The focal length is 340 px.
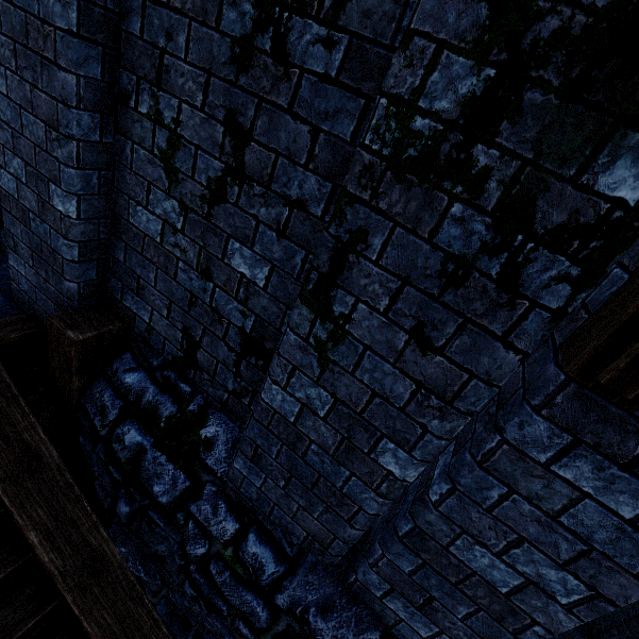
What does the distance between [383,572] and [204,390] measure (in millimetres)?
1829

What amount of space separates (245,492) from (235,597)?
0.73 meters

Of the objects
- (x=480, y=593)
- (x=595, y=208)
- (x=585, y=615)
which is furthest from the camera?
(x=480, y=593)

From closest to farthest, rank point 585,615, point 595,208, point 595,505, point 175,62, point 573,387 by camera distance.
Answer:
1. point 595,208
2. point 573,387
3. point 595,505
4. point 585,615
5. point 175,62

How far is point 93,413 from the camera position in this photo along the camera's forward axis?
118 inches

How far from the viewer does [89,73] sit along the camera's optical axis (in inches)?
84.3

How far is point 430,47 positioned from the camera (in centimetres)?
114

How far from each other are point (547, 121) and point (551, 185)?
19 centimetres

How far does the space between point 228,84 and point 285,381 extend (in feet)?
5.43

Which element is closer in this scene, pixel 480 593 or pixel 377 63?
pixel 377 63

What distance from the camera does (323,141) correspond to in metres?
1.71

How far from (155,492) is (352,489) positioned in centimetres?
169

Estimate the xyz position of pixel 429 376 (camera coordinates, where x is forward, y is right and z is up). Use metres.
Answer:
(1.50, 0.48, -0.25)

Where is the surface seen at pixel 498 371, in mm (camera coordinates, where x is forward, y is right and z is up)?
(1348, 713, -208)

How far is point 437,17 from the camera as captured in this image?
1.11 metres

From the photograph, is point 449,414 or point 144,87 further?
point 144,87

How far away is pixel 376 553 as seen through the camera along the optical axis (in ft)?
6.64

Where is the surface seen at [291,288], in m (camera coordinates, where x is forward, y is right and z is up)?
(2.08, -0.17, 0.19)

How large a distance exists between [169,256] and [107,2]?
1476 mm

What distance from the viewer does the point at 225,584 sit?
246 centimetres

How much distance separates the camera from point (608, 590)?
138 cm

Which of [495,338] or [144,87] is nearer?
[495,338]

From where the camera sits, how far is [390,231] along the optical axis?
1.39 m
